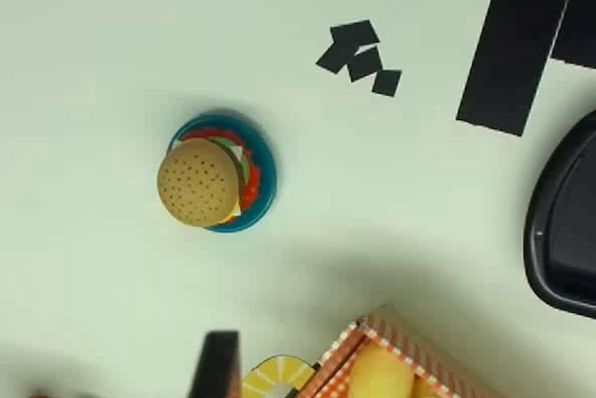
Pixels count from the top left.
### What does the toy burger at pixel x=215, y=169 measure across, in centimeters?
~9.3 cm.

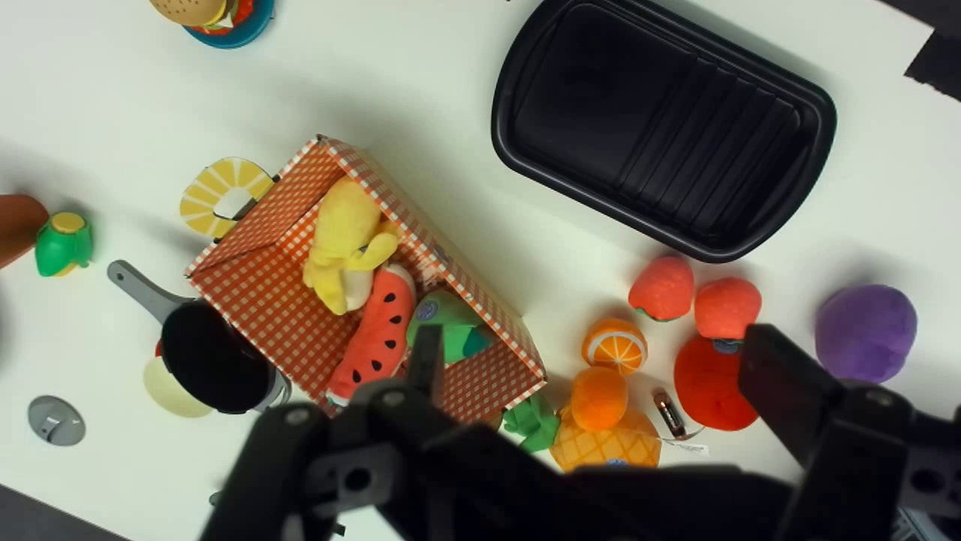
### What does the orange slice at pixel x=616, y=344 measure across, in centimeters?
~5.6 cm.

